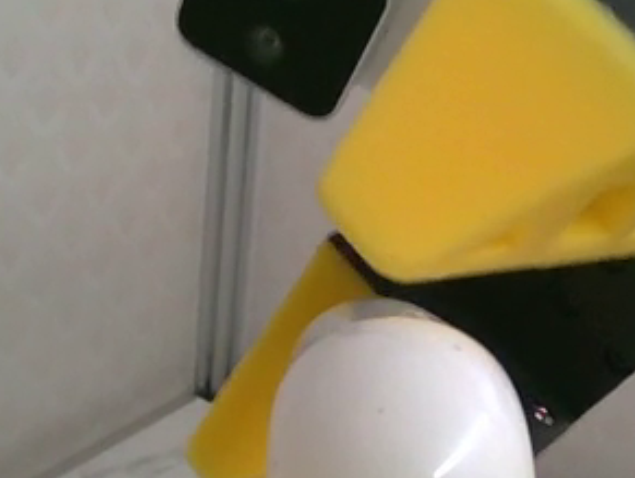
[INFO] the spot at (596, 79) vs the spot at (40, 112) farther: the spot at (40, 112)
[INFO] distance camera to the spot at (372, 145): 9 cm
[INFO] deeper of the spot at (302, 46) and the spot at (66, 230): the spot at (66, 230)
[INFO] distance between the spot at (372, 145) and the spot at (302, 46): 10 cm
